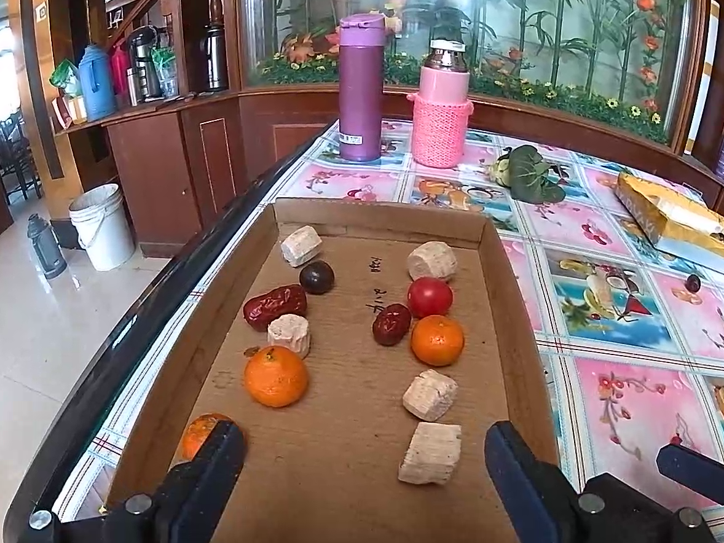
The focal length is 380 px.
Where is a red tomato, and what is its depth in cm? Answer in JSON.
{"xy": [429, 296], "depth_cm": 25.8}
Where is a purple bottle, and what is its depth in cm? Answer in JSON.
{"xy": [361, 32], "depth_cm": 38.9}
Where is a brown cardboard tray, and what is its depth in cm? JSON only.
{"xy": [321, 512], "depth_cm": 17.1}
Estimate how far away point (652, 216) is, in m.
0.382
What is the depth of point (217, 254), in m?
0.335
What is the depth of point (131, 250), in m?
1.655
